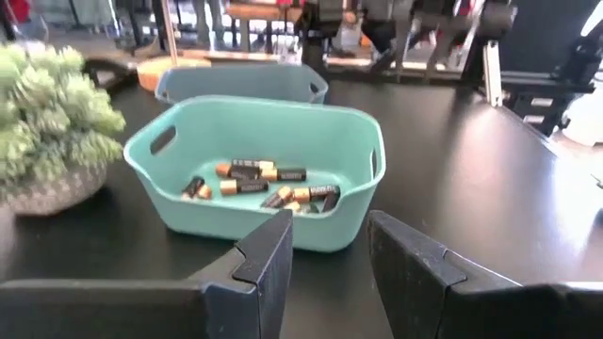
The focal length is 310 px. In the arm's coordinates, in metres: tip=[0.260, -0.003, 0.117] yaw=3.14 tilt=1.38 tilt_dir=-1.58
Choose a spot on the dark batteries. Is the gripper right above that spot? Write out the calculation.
Dark batteries: pixel (259, 179)
Where the gripper would land: below the image
Offset right in the image ≈ -0.059 m
Offset up in the image ≈ 0.216 m
Image right, in the arm's axes = (cos(yaw), sin(yaw)) = (cos(3.14), sin(3.14)) = (-1.000, 0.002)
Image up, in the arm's axes = (-sin(yaw), cos(yaw)) = (-0.002, -1.000)
Move = offset right · image right + offset up · image up = -0.059 · (-1.000, 0.002) + 0.216 · (-0.002, -1.000) = (0.059, -0.216) m
Goal = tip + move = (0.260, -0.003) + (0.059, -0.216) = (0.319, -0.219) m
Distance to move = √(0.059² + (-0.216)²) = 0.224 m
Lined up (within 0.02 m)? 0.224 ≥ 0.02, so no
